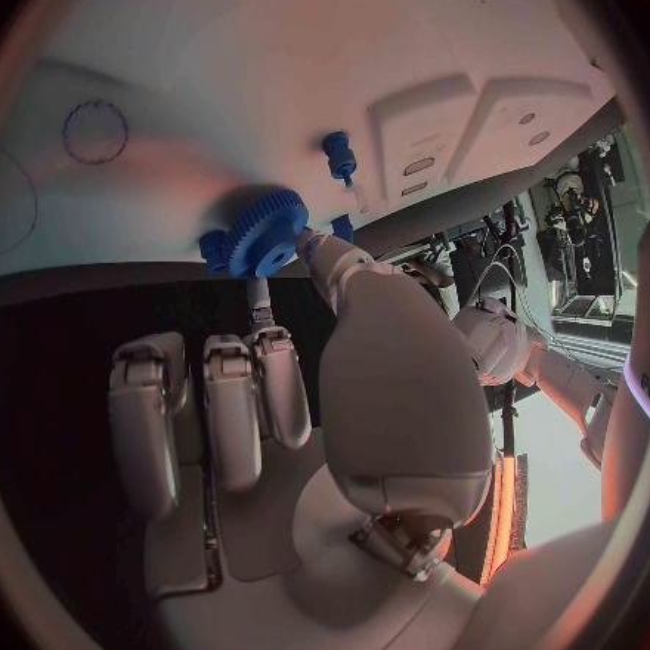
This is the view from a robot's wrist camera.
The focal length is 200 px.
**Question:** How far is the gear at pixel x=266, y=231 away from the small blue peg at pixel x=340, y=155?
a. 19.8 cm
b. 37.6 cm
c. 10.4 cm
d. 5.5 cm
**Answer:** d. 5.5 cm

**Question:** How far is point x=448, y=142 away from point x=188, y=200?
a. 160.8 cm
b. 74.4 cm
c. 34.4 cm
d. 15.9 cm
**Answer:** d. 15.9 cm

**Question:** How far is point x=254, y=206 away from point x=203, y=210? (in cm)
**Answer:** 3.2 cm.

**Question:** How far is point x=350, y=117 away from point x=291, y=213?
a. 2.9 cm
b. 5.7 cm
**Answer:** b. 5.7 cm

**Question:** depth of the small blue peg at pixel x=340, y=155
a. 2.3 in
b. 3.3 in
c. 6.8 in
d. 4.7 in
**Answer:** b. 3.3 in

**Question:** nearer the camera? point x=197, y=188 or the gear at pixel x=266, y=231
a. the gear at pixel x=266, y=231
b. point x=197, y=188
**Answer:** b. point x=197, y=188

